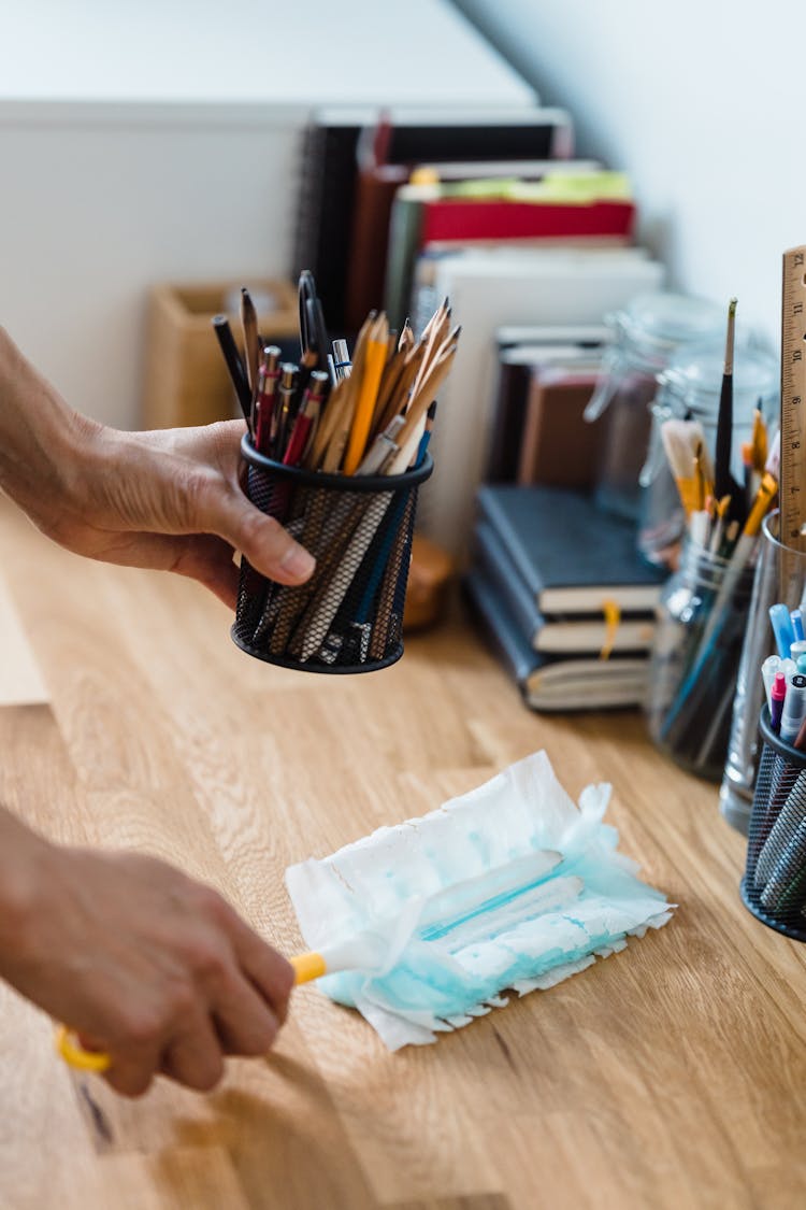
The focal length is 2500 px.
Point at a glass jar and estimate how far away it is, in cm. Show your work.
Location: (696, 659)
Endpoints: (689, 771), (706, 549)
Apparent size = √((706 - 689)² + (771 - 549)²) = 223 px
Actual size ≈ 13.1 cm
Depth = focal length × actual size / apparent size = 2500 × 13.1 / 223 = 146.9 cm
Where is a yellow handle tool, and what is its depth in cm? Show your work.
Location: (104, 1061)
Endpoints: (63, 1057), (324, 961)
Apparent size = √((324 - 63)² + (1057 - 961)²) = 278 px
Actual size ≈ 12.8 cm
Depth = focal length × actual size / apparent size = 2500 × 12.8 / 278 = 115.1 cm
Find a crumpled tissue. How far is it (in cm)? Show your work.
Location: (474, 904)
Endpoints: (311, 948), (627, 857)
Apparent size = √((627 - 311)² + (948 - 857)²) = 329 px
Actual size ≈ 17.0 cm
Depth = focal length × actual size / apparent size = 2500 × 17.0 / 329 = 129.2 cm
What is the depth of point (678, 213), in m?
1.679
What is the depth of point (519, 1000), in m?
1.266
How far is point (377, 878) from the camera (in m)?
1.289
